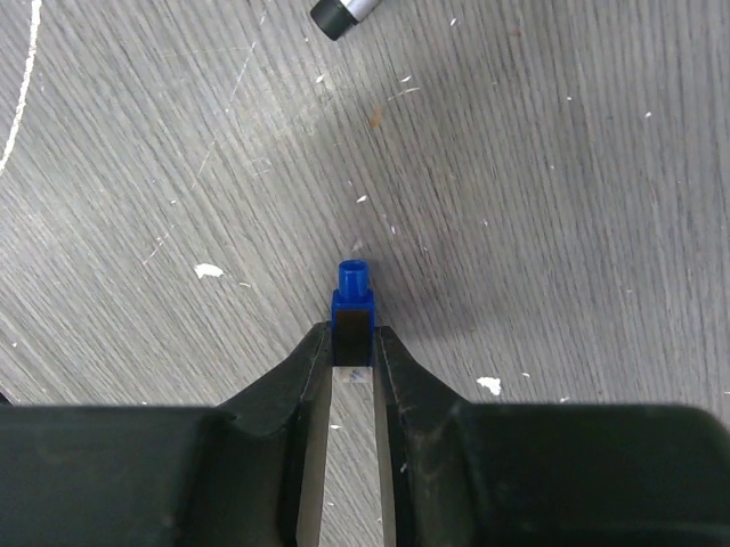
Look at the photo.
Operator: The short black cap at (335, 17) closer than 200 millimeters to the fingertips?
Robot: yes
